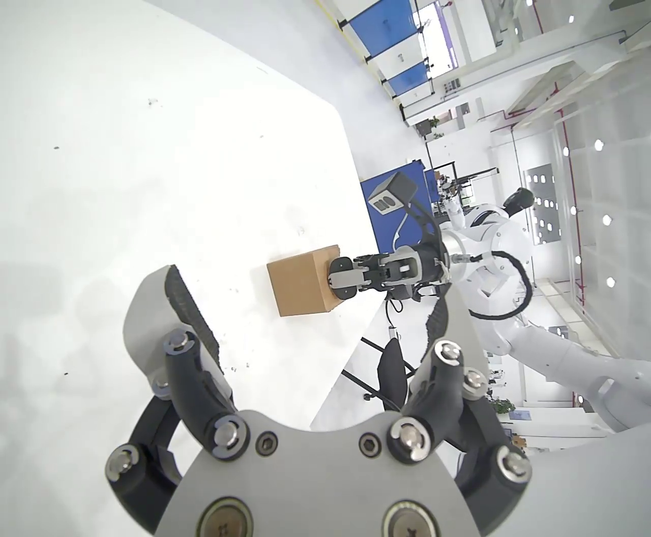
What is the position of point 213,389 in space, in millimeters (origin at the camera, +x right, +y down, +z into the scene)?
(-30, 33, 69)

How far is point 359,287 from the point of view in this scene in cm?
31.8

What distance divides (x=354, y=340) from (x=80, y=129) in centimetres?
53.8

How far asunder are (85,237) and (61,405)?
121 mm

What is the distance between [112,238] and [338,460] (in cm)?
23.6

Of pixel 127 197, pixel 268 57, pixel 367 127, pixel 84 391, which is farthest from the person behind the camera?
pixel 367 127

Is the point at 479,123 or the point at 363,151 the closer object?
the point at 363,151

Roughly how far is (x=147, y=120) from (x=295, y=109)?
351 mm

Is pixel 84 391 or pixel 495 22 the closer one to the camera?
pixel 84 391

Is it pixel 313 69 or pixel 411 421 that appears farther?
pixel 313 69

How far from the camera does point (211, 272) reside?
0.271 meters

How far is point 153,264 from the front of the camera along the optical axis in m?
0.219

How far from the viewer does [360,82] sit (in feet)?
13.008

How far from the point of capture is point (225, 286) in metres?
0.285

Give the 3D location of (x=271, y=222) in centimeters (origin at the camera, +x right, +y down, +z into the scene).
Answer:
(-7.1, -8.1, 37.7)

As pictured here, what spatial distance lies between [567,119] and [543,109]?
22.17 inches

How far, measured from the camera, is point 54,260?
0.528 ft

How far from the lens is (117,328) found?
0.616 ft

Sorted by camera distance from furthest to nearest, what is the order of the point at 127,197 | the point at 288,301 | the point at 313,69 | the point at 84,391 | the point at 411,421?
the point at 313,69, the point at 288,301, the point at 127,197, the point at 84,391, the point at 411,421

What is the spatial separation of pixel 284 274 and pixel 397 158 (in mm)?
5068

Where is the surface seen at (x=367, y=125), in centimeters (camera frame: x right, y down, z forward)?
(82.6, -242.3, 386.8)

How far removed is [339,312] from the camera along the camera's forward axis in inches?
20.29

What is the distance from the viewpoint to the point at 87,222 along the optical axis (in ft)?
0.596
